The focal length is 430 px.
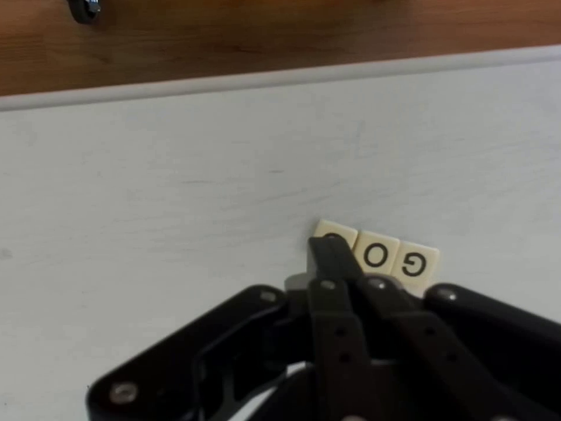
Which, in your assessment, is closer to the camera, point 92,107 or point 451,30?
point 92,107

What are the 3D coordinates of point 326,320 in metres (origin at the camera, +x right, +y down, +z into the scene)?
(0.011, 0.026, 0.103)

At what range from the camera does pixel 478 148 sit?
0.640 feet

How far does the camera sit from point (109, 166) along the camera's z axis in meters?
0.190

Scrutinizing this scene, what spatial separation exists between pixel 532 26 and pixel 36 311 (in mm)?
879

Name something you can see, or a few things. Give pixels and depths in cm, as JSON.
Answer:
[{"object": "partly covered tile", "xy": [336, 228], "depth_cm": 20.0}, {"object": "white tabletop", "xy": [110, 222], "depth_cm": 19.5}]

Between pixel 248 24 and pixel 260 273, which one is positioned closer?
pixel 260 273

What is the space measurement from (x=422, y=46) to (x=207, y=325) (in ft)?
2.583

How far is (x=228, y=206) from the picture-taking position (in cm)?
19.6

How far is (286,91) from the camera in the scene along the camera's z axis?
0.612 ft

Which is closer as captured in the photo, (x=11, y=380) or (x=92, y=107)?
(x=92, y=107)

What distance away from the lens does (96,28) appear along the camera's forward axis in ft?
2.394

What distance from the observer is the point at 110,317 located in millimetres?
206

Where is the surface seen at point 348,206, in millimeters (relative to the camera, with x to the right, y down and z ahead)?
(31, -2, 198)

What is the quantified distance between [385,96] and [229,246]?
0.096 meters

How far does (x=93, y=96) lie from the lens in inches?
7.32

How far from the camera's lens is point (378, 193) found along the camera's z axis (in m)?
0.198

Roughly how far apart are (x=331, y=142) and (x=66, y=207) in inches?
4.92
